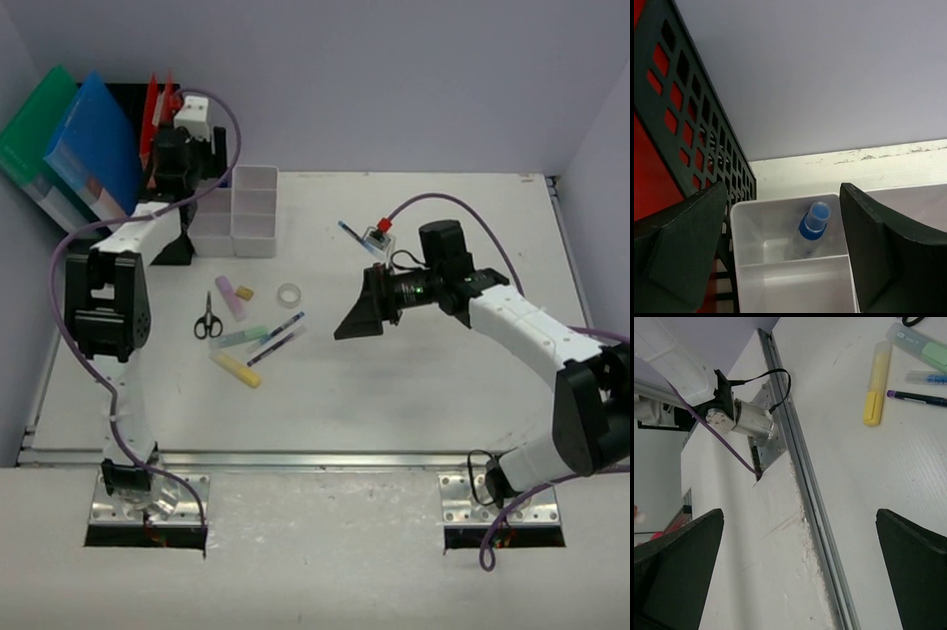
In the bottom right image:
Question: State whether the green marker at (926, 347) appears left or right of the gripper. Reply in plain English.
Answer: Relative to my fingers, the green marker at (926, 347) is on my right.

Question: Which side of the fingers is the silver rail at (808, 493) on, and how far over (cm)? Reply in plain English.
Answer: The left/right gap between the gripper fingers and the silver rail at (808, 493) measures 1.4 cm to the right.

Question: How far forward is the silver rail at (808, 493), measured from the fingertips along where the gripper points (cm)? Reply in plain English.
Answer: Looking down the gripper's axis, the fingertips are behind the silver rail at (808, 493) by 18.8 cm.

